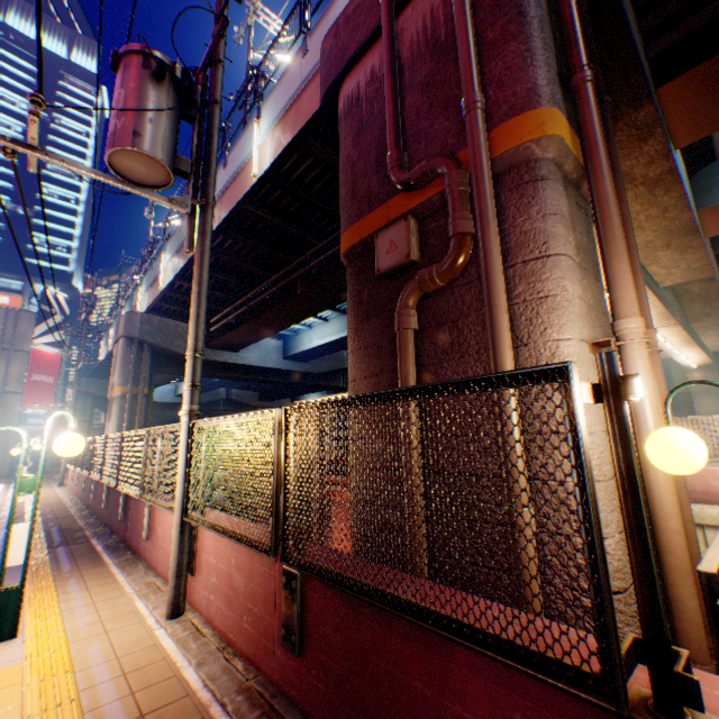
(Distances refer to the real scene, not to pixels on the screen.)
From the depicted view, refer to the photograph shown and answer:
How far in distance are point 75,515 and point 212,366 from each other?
45.3ft

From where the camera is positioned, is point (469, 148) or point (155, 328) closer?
point (469, 148)

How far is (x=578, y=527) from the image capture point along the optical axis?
1338 mm

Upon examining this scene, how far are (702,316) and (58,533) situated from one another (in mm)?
25058

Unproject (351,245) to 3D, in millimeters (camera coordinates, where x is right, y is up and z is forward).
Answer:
(-125, 1694, 5340)

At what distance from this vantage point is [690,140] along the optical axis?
7.42m

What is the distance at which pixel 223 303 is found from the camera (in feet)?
64.7

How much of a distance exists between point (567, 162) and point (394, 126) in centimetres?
212

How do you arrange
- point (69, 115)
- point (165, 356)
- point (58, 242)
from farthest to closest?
point (69, 115) > point (58, 242) > point (165, 356)

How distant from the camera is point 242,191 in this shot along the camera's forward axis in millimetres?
11156

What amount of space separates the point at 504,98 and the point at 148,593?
738 centimetres

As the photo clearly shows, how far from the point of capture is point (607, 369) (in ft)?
4.81

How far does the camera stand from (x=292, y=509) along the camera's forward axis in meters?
2.79

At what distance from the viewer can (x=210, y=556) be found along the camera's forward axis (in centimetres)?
418

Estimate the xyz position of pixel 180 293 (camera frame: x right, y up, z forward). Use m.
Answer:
(-9.12, 3.34, 18.30)

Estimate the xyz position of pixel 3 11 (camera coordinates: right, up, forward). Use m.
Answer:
(-50.91, 49.78, 51.47)

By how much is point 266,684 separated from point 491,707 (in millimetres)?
2153

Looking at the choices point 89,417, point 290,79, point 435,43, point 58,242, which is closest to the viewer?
point 435,43

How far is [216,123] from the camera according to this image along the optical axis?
5641mm

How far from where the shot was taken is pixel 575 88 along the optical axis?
144 inches

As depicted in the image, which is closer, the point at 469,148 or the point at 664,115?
the point at 469,148

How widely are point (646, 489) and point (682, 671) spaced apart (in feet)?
7.04

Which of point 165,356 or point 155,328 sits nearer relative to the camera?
point 155,328
